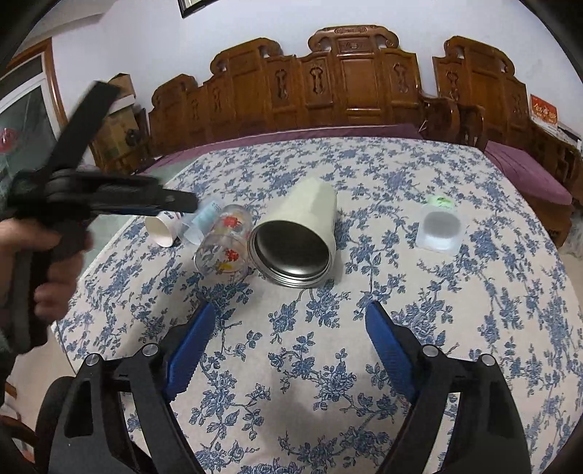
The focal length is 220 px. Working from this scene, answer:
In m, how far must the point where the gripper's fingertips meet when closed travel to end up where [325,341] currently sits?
0.096

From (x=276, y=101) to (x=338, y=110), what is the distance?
38.8 centimetres

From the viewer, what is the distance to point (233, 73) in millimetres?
1137

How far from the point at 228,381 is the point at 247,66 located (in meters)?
1.588

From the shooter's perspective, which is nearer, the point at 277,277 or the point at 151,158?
the point at 277,277

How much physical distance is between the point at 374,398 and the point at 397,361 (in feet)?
0.369

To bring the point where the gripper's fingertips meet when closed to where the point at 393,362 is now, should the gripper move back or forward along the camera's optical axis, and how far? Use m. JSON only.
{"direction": "back", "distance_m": 0.050}

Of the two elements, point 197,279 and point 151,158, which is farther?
point 151,158

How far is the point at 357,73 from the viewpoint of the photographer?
0.940 m

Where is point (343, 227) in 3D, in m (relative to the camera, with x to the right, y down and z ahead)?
(0.076, -0.026, 0.316)

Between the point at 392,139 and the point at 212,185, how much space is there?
0.527 metres

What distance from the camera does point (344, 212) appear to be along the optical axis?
1.119ft

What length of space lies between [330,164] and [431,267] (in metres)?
0.336

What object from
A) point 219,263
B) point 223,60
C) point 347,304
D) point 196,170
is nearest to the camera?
point 347,304

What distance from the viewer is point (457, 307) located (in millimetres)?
187

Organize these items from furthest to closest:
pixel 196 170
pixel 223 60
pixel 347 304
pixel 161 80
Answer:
pixel 161 80 → pixel 223 60 → pixel 196 170 → pixel 347 304

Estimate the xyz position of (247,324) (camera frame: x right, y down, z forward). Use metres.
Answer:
(-0.046, 0.086, 0.230)

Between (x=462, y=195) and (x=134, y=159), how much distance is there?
210.7cm

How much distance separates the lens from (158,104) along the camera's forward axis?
1.400 m

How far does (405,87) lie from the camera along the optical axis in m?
0.886

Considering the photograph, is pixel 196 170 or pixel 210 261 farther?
pixel 196 170

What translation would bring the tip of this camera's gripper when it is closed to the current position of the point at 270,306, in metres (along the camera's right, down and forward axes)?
(-0.024, 0.031, 0.115)

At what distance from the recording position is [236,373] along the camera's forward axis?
189 mm

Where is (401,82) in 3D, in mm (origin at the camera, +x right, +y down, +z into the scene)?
(612, -894, 880)

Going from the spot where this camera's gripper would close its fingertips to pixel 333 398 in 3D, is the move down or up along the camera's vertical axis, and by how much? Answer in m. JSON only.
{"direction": "down", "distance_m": 0.094}

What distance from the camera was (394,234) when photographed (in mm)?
286

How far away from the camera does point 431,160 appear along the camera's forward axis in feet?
1.424
